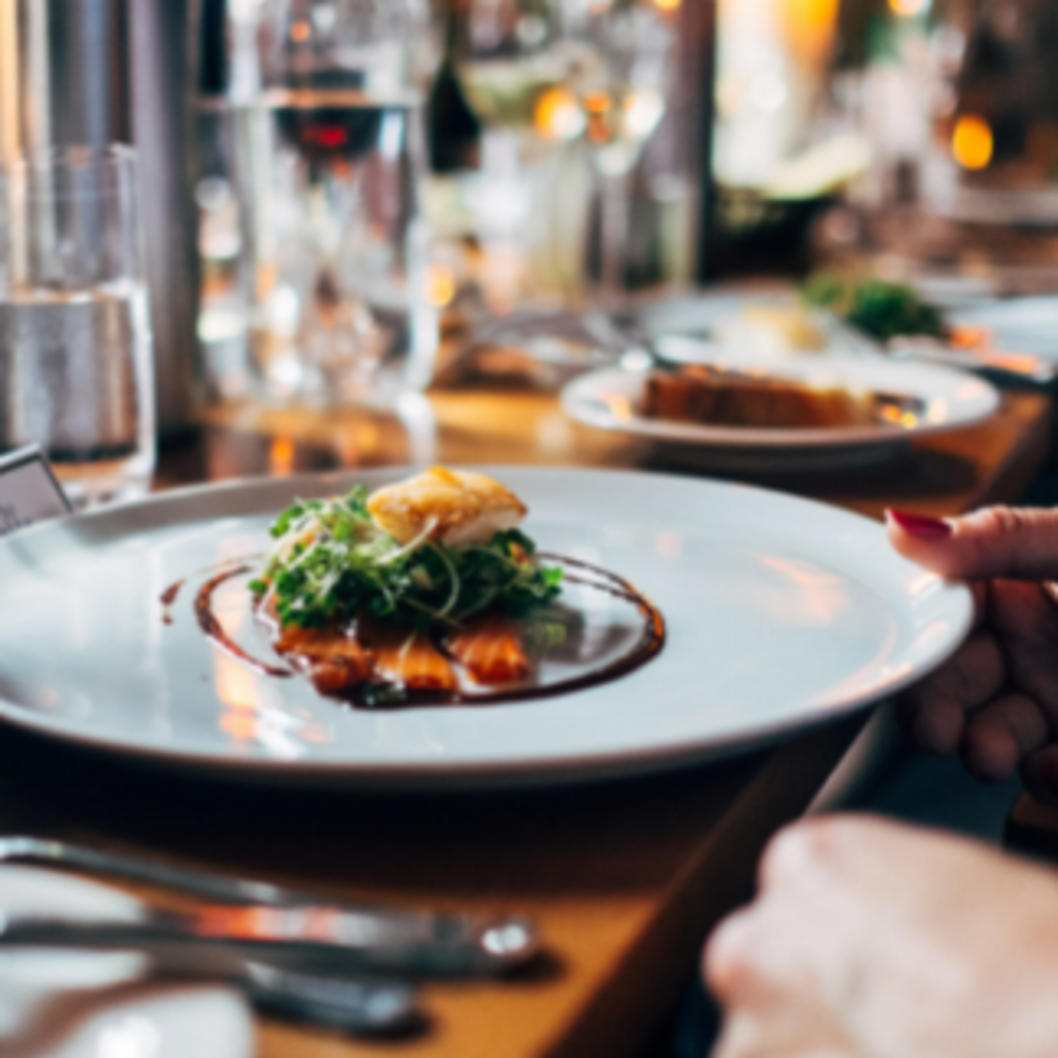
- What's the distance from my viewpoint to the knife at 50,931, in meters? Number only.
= 0.425
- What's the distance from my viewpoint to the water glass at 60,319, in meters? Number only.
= 0.820
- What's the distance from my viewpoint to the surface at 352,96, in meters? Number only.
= 1.114
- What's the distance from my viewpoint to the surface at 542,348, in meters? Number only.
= 1.173
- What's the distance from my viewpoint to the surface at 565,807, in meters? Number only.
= 0.525
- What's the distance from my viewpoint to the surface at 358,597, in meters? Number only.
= 0.645
